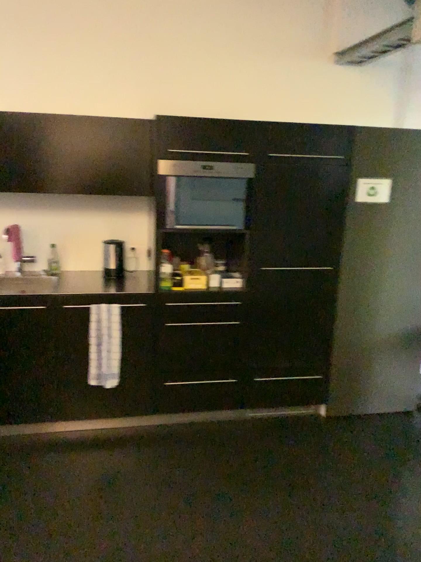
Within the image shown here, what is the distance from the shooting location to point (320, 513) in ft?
7.36

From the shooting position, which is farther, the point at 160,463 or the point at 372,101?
the point at 372,101

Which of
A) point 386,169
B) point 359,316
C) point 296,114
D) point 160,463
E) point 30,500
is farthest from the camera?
point 296,114

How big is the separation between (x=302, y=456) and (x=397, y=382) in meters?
0.98

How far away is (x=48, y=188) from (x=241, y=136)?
116 cm

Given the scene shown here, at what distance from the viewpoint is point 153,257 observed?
107 inches

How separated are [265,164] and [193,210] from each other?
19.6 inches

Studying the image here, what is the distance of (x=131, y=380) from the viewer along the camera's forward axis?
111 inches

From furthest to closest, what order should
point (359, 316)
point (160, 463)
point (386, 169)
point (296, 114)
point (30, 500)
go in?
point (296, 114)
point (359, 316)
point (386, 169)
point (160, 463)
point (30, 500)

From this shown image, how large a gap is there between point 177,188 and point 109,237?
79 centimetres

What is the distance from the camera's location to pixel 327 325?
118 inches

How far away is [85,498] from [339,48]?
318 centimetres

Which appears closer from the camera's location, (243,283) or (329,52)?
(243,283)

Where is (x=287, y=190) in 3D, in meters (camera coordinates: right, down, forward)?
(0.46, -0.50, 2.75)

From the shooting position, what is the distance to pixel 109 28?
289 cm

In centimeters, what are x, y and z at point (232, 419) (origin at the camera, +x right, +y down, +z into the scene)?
(15, 94, 302)

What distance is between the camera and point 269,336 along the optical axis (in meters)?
2.94

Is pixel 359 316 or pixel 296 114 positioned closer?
pixel 359 316

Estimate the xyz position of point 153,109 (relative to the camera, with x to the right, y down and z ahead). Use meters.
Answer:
(-0.37, -1.08, 3.06)

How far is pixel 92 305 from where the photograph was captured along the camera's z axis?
2.65m

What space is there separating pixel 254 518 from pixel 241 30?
2.89 meters

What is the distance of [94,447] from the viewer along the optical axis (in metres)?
2.70

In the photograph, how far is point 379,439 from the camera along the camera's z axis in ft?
9.53
